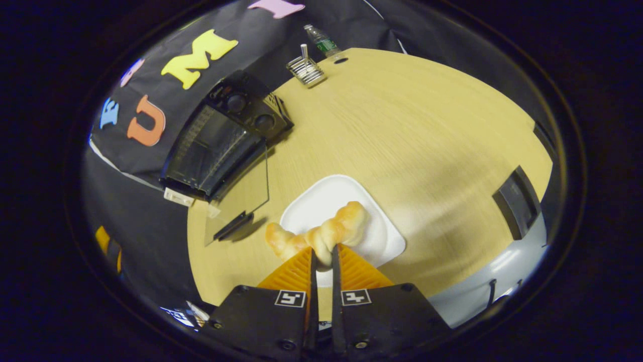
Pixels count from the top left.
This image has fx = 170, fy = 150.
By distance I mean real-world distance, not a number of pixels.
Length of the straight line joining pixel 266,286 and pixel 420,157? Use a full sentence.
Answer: A straight line from pixel 266,286 to pixel 420,157 would be 8.2 inches long.
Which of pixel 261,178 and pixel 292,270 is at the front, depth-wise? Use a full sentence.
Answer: Checking pixel 261,178 against pixel 292,270, the one with less depth is pixel 292,270.
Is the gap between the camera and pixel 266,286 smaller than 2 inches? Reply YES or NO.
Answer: NO
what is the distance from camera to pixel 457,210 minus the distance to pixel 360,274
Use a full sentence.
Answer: Subtracting the depth of pixel 360,274 from that of pixel 457,210 gives 1.1 inches.
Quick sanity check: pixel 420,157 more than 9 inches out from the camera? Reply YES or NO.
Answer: NO
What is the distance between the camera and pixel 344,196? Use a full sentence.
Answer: The estimated depth of pixel 344,196 from the camera is 7.9 inches.
